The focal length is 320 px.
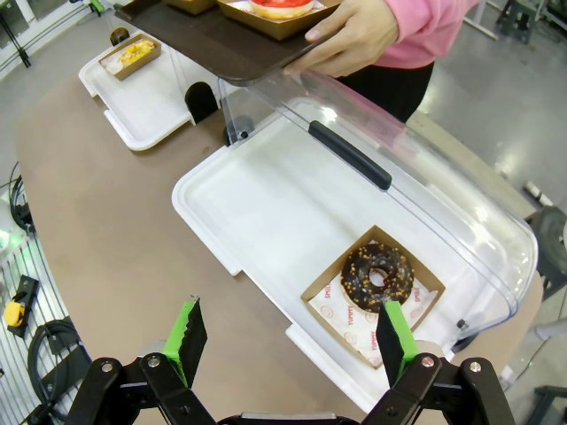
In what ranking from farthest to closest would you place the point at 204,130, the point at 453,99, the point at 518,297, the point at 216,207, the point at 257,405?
the point at 453,99, the point at 204,130, the point at 216,207, the point at 257,405, the point at 518,297

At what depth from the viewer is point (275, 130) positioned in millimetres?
538

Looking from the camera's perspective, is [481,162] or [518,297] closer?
[518,297]

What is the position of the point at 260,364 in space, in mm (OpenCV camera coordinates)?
(-30, 184, 381)

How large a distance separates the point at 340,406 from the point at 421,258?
0.752 ft

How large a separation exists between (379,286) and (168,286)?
28.9cm

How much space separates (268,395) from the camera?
14.27 inches

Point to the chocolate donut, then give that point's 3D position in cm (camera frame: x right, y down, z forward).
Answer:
(379,276), at (12.2, 7.2, 39.3)

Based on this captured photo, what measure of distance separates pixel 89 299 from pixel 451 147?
5.818ft

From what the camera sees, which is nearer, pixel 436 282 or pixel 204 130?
pixel 436 282

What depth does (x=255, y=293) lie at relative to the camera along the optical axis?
42.4cm

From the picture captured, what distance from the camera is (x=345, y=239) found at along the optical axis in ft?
1.460

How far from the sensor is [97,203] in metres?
0.507

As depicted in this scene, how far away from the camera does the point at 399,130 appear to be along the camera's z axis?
0.319 metres

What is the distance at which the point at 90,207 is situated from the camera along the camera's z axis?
504 mm

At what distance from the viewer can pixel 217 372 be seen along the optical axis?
0.378m

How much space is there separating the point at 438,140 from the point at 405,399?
5.961ft

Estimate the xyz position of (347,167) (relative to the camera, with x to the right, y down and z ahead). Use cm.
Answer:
(10.1, -8.3, 49.9)
